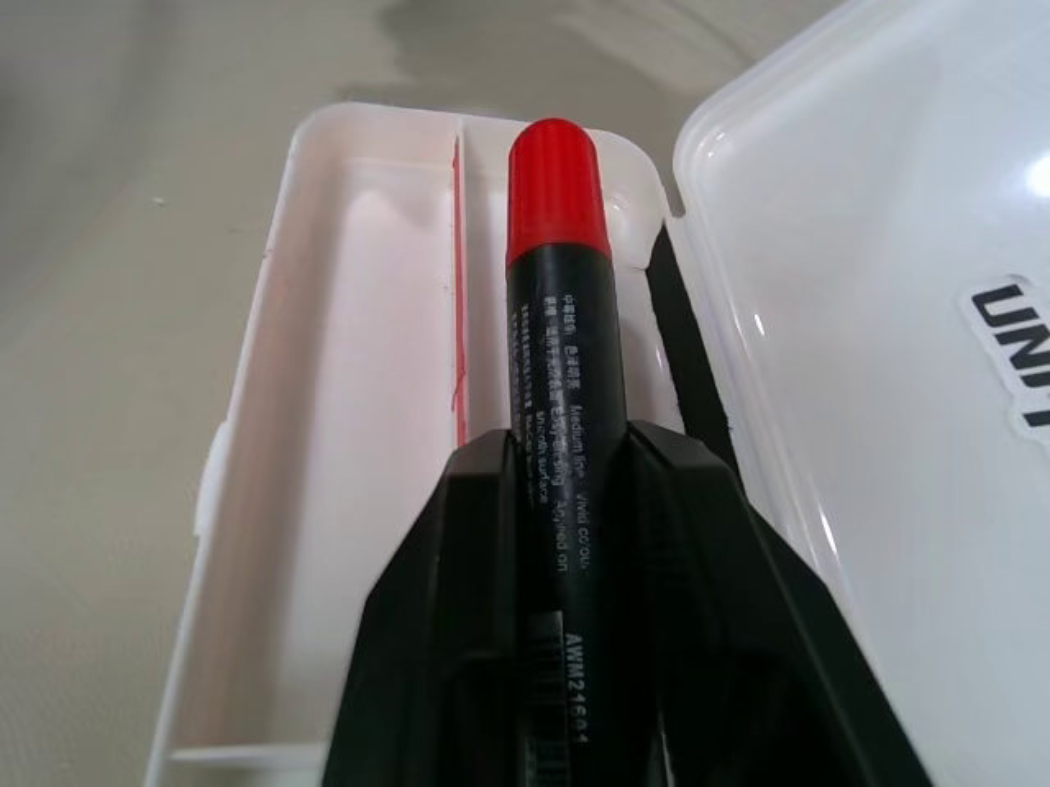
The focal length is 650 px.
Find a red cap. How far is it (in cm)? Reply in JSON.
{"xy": [555, 205], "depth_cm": 10.8}
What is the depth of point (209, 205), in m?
0.156
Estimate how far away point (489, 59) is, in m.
0.217
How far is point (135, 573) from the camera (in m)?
0.110
